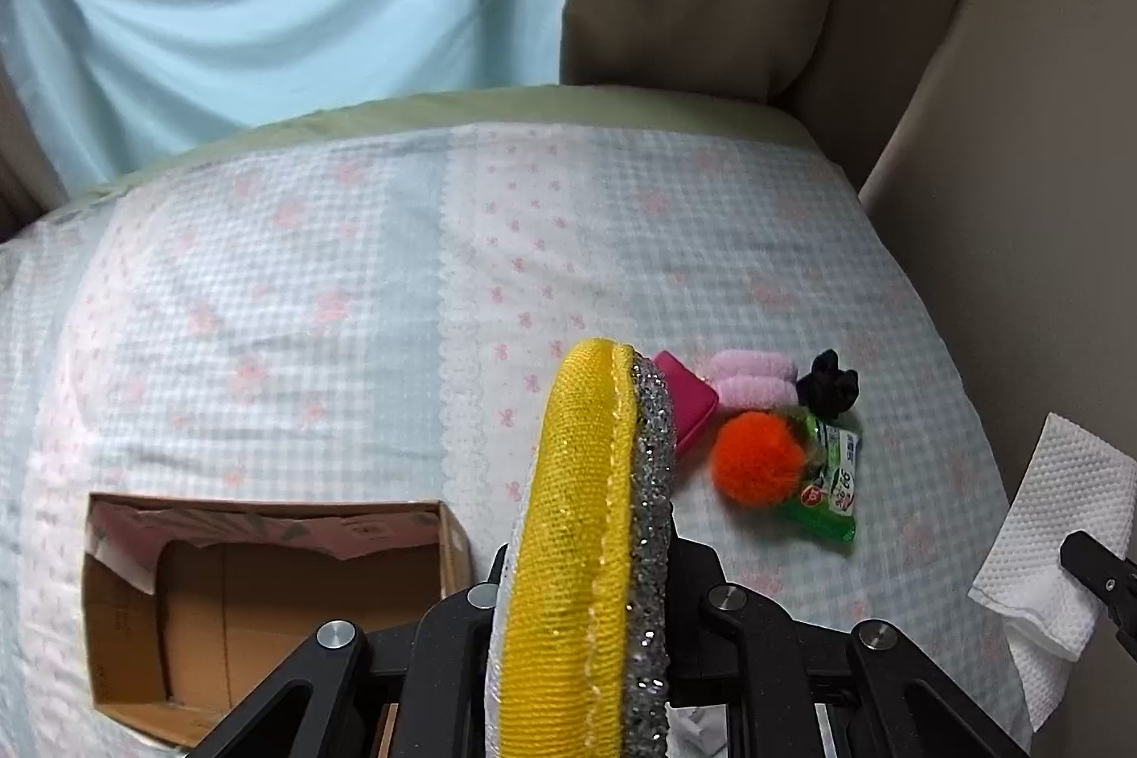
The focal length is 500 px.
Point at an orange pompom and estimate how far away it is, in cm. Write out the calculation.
Pixel: (757, 468)
Edge pixels: (743, 503), (772, 415)
Apparent span = √((772 - 743)² + (503 - 415)²) = 93 px
Real span ≈ 6.9 cm
Depth = focal length · real span / apparent span = 500 · 6.9 / 93 = 37.1 cm
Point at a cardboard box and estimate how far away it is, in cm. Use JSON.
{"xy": [238, 576], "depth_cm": 29.2}
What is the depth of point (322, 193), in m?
0.480
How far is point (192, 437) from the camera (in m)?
0.340
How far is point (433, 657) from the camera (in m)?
0.062
